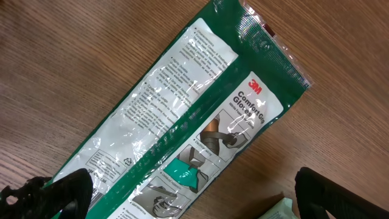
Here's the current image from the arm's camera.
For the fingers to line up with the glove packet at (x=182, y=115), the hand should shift 12 mm left.
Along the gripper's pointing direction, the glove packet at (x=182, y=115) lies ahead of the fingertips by 98 mm.
